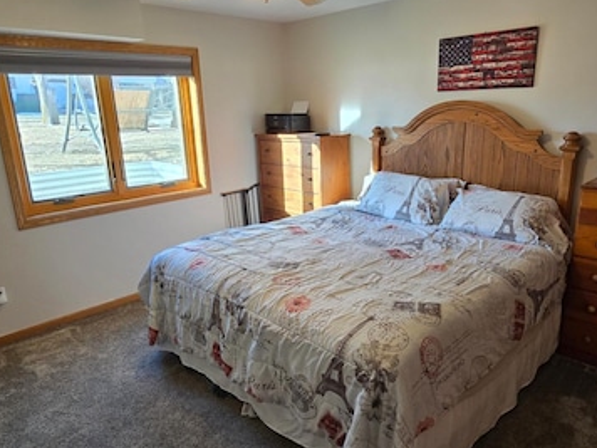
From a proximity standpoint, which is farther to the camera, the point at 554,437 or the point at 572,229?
the point at 572,229

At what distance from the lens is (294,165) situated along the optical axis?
3942mm

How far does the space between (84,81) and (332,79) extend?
2063 millimetres

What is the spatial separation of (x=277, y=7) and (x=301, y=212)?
176 cm

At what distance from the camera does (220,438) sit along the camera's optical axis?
2.09 metres

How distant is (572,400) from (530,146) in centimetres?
157

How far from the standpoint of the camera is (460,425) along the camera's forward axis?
1775mm

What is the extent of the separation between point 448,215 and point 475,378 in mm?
1337

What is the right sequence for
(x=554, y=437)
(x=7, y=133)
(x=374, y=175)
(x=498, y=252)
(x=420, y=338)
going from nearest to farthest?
(x=420, y=338), (x=554, y=437), (x=498, y=252), (x=7, y=133), (x=374, y=175)

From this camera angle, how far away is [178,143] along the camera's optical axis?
12.8 ft

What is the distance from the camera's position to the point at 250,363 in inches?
78.5

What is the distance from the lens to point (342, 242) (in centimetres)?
272

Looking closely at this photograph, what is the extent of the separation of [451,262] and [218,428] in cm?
145

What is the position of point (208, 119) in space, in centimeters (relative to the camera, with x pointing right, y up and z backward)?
(-79, 94, -391)

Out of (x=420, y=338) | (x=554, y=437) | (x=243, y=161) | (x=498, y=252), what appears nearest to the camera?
(x=420, y=338)

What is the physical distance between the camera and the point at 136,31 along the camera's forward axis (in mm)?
3148

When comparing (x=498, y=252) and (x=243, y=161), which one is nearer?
(x=498, y=252)

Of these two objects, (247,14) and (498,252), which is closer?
(498,252)

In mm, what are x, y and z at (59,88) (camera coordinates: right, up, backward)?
(-1727, 992, -3211)

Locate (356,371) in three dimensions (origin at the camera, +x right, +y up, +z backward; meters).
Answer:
(0.21, -0.53, -1.56)

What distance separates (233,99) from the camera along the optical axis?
4063mm

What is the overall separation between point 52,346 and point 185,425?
1.36 meters

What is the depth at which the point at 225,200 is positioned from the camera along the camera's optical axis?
419 centimetres
